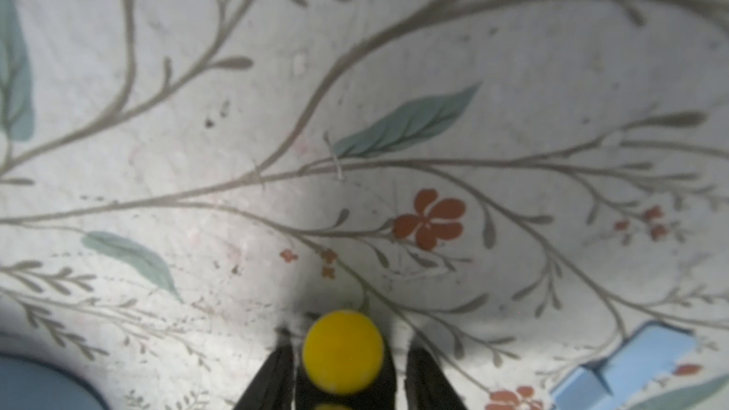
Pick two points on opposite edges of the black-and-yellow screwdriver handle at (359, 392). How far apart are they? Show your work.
True size ≈ 2.5 cm
Edges: (295, 390), (395, 394)
Size in pixels = sqrt((395 - 295)^2 + (394 - 390)^2) = 100 px
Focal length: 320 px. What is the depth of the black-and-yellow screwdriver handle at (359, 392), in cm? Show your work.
Depth = focal length * true size / size in pixels = 320 * 2.5 / 100 = 8.0 cm
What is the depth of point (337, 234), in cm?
7.6
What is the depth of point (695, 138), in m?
0.063
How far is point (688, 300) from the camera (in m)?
0.083
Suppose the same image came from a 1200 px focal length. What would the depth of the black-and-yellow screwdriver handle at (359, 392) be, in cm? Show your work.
Depth = focal length * true size / size in pixels = 1200 * 2.5 / 100 = 30.0 cm
